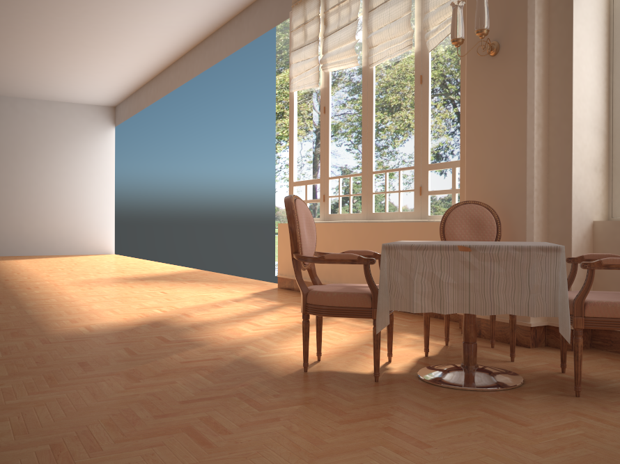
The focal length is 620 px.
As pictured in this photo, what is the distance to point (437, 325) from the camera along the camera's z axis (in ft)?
15.6

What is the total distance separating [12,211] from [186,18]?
8.53 meters

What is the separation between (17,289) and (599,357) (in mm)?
6302

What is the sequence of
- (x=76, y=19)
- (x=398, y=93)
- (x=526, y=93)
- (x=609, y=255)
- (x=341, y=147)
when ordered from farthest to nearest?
(x=76, y=19) → (x=341, y=147) → (x=398, y=93) → (x=526, y=93) → (x=609, y=255)

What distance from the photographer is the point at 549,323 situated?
3.91 metres

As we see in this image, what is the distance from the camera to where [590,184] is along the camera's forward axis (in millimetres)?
3880

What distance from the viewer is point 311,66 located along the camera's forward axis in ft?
23.4

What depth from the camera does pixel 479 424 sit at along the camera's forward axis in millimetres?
2371

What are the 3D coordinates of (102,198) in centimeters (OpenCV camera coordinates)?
(-558, -90, 1650)

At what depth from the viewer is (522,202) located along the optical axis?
3.94m

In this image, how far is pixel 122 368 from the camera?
3.26 metres

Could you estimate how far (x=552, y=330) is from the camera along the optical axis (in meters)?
3.92

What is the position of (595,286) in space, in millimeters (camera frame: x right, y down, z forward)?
(1780, 339, 3883)

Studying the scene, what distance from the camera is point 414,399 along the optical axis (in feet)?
8.89

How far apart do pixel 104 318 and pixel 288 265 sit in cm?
283

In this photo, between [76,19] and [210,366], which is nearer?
[210,366]

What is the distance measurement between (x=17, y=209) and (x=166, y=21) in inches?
322

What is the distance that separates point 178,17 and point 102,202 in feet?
27.1

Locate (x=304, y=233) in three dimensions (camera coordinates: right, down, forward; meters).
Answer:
(-0.03, 0.01, 3.26)

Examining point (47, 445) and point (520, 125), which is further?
point (520, 125)

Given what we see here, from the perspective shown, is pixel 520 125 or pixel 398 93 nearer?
pixel 520 125

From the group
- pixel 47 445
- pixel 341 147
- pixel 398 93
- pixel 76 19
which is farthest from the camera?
pixel 76 19

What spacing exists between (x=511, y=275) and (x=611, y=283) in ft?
4.80
